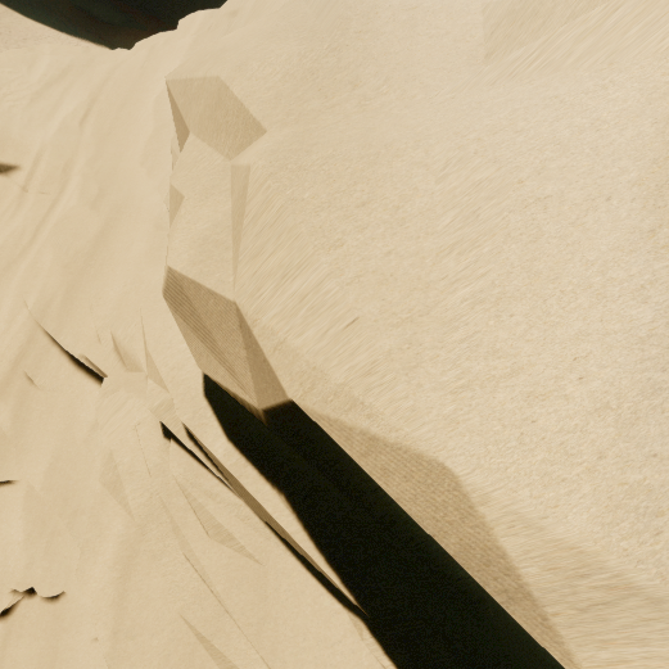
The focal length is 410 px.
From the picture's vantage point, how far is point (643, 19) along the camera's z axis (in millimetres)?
1345

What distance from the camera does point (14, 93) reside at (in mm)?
11645

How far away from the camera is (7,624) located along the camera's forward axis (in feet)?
24.2

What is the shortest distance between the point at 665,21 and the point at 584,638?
1.95 metres

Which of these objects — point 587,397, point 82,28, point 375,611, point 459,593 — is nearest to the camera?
point 587,397

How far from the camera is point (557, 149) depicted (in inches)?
51.5

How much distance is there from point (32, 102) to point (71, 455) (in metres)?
10.2

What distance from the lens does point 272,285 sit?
1.93 metres

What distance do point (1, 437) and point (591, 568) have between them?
10.2 metres

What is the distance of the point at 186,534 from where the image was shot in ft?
13.5

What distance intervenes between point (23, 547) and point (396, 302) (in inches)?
356

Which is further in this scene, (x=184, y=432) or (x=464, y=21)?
(x=184, y=432)

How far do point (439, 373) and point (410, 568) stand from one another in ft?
5.41

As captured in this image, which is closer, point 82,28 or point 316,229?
point 316,229

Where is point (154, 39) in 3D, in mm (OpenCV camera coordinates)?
(-6115, -10136, 14201)

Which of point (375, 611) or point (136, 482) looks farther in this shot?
point (136, 482)

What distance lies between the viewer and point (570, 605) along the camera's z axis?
1.11 m

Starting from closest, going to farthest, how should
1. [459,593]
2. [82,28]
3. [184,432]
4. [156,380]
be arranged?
[459,593] → [184,432] → [156,380] → [82,28]

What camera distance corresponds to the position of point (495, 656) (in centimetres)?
229

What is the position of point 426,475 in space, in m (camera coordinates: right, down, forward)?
(0.31, 0.46, 1.34)

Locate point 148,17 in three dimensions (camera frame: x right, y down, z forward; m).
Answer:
(-14.92, -25.63, 33.43)

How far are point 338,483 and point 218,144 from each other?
2.46m

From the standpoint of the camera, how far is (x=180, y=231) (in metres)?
2.64
